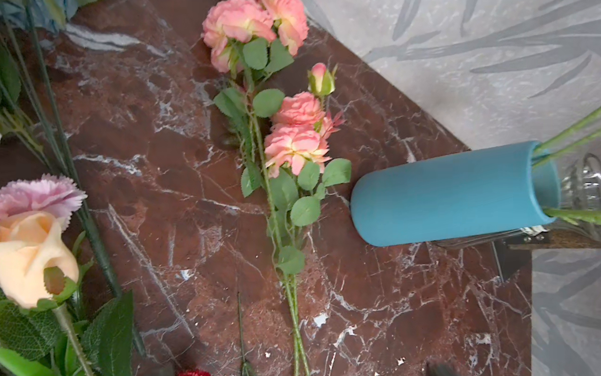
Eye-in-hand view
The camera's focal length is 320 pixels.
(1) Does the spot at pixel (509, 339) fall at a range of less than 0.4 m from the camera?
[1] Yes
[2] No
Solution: 2
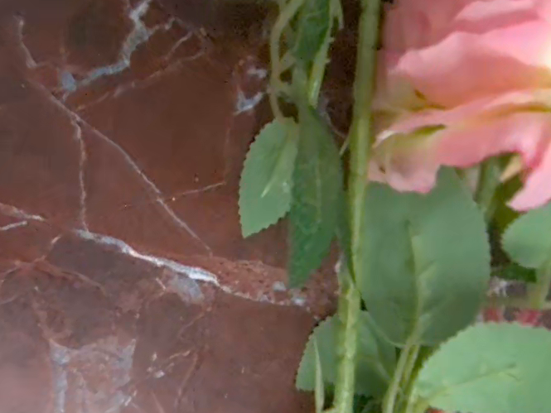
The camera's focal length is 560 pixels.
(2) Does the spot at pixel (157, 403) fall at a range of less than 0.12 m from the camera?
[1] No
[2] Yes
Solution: 1
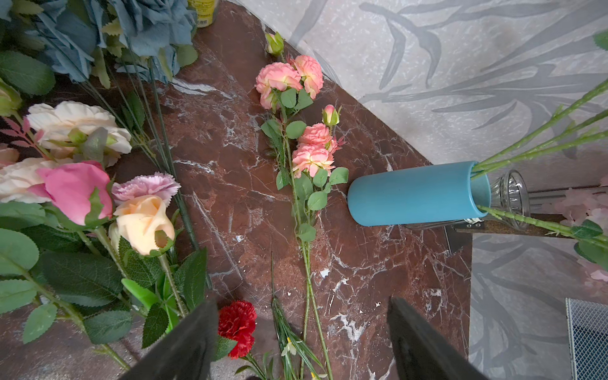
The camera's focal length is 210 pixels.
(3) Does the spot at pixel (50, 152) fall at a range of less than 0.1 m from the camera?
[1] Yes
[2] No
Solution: 2
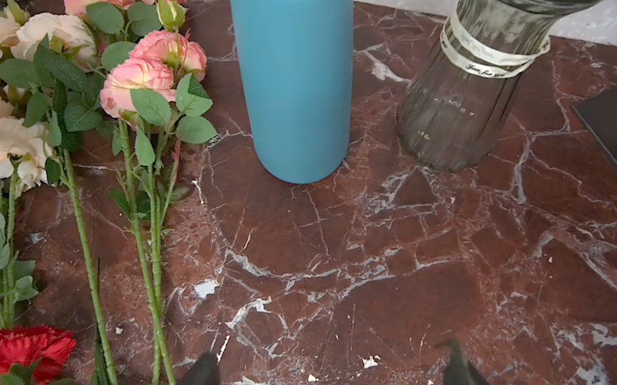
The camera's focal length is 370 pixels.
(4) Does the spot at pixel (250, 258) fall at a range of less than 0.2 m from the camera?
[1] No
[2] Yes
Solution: 1
